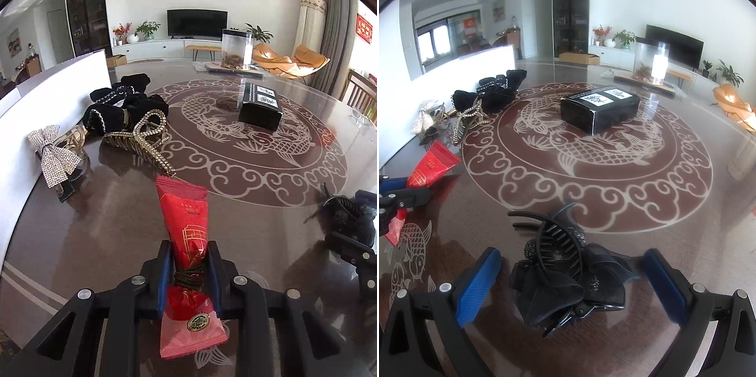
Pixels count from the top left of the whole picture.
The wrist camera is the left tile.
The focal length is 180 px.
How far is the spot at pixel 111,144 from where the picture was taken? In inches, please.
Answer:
7.6 in.
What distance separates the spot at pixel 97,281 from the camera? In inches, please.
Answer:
4.3 in.
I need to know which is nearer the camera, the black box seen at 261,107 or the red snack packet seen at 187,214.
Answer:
The red snack packet.
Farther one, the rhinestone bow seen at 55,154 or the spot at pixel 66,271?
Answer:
The rhinestone bow seen at 55,154.
